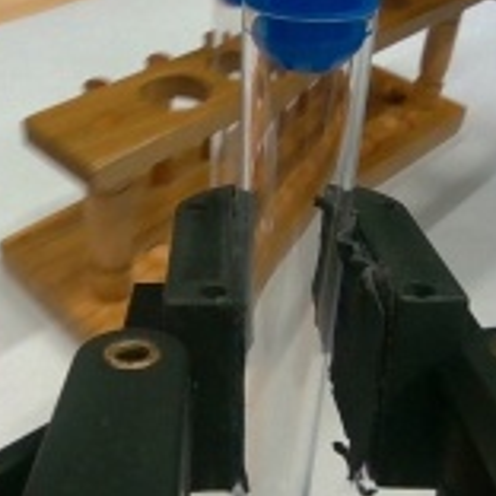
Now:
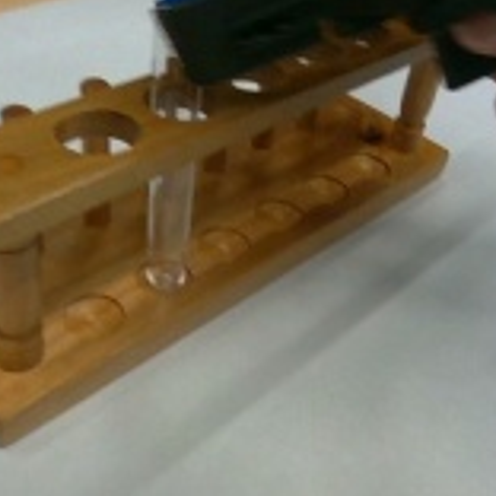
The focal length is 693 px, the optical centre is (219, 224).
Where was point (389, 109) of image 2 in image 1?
[408, 73]
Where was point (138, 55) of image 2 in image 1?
[182, 36]
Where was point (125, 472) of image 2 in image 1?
hidden
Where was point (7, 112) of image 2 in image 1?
[89, 85]
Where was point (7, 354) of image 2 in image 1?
[105, 288]
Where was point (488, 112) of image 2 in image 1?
out of view
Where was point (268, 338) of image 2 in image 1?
hidden
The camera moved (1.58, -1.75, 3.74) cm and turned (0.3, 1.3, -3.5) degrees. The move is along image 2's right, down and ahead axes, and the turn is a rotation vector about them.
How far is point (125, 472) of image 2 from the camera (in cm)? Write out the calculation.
Same point in image 1: hidden, so can't triangulate
Depth by eye ≈ 20.3 cm
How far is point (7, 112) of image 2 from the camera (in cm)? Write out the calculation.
Same point in image 1: (89, 85)
Lens distortion: small
Without the rotation = (89, 85) rotated by (-0.3, -1.3, 3.5) degrees = (81, 80)
Parallax in x = 81 - 7 = 74 px
Pixels from centre = 81 - 219 = -138 px
Depth = (focal length × move right - pixels from centre × move ahead) / parallax = (693 × 1.58 - (-138) × 3.74) / 74 = (1094.94 - (-516.12)) / 74 = 1611.06 / 74 = 21.8 cm
